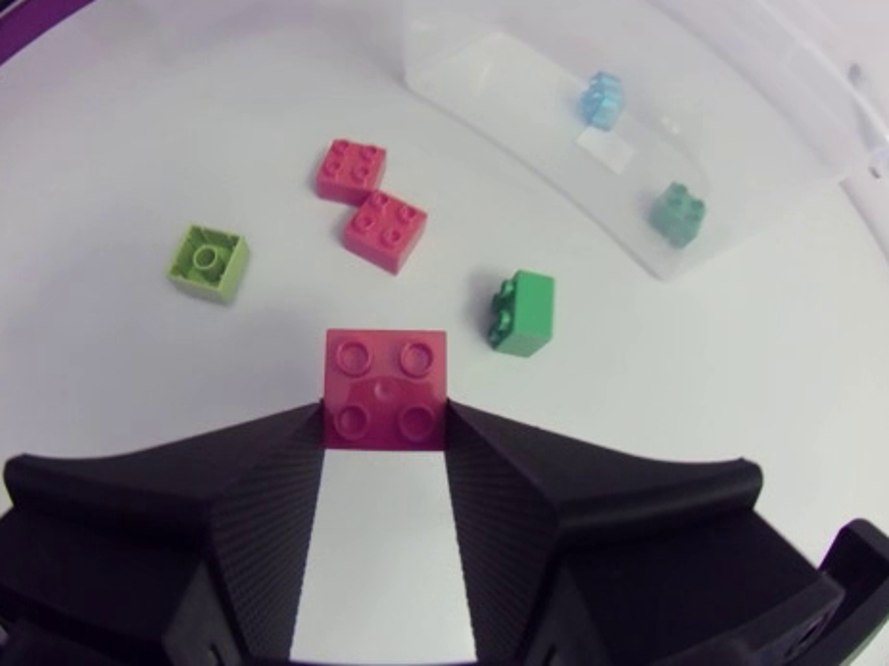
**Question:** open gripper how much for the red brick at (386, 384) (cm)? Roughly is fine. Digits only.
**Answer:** 3

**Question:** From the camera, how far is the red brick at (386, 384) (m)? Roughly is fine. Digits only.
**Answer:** 0.10

